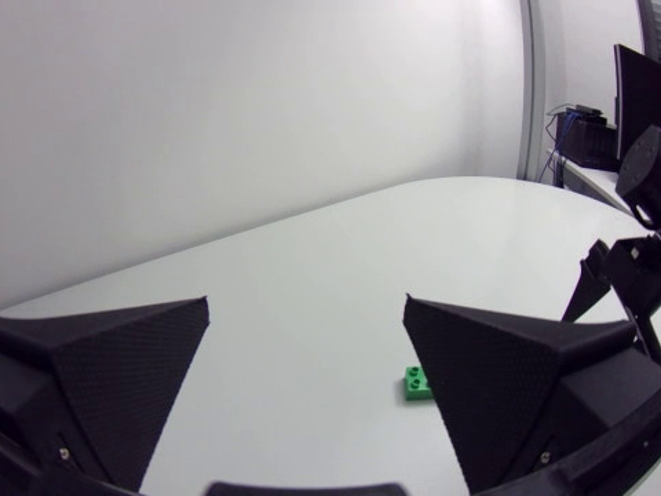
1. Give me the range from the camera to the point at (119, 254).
Around 0.507 metres.
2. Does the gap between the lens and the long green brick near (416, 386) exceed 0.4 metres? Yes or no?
No.
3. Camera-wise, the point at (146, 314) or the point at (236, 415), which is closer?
The point at (146, 314), it seems.
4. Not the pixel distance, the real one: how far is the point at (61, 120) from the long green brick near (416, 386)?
I'd say 0.634 metres.
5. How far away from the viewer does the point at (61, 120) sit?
The depth is 0.342 metres.
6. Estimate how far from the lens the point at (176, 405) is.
Depth: 0.279 metres.
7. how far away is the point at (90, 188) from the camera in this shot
Its depth is about 0.424 metres.
